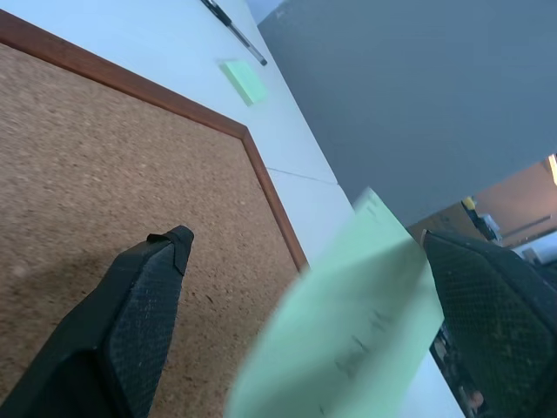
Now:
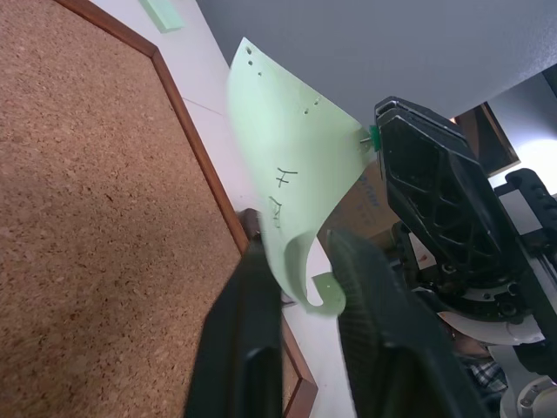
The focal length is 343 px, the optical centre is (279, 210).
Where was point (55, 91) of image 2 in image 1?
[167, 199]
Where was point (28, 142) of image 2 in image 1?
hidden
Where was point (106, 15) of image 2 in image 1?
[205, 110]
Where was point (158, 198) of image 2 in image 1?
[251, 288]
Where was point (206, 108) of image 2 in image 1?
[288, 173]
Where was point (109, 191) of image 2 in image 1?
[209, 291]
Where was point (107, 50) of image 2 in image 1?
[206, 144]
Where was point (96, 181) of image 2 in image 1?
[199, 284]
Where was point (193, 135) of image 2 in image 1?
[279, 211]
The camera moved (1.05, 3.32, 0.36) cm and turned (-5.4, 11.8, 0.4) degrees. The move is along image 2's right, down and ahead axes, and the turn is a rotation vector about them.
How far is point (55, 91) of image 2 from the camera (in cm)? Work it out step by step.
In image 1: (167, 199)
Lens distortion: small
Corrected for the turn = (167, 199) rotated by (5.4, -11.8, -0.4) degrees = (80, 165)
Parallax in y = 165 - 91 = 74 px
Pixels from centre = 165 - 210 = -45 px
Depth = (focal length · move down - pixels from centre · move ahead) / parallax = (343 · 3.32 - (-45) · 0.36) / 74 = (1138.76 - (-16.2)) / 74 = 1154.96 / 74 = 15.6 cm
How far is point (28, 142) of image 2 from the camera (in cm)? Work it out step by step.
In image 1: hidden, so can't triangulate
Estimated depth ≈ 12.7 cm
